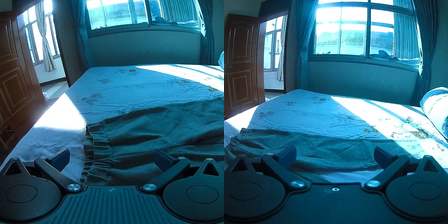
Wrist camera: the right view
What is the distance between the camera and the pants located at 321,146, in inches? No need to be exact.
Approximately 19 in.
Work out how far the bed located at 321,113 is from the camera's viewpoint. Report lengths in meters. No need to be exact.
Approximately 0.80 m.
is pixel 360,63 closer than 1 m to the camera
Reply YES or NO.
NO.
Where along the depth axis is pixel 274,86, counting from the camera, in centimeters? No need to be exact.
Approximately 359 cm.
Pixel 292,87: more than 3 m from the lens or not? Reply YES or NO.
NO.
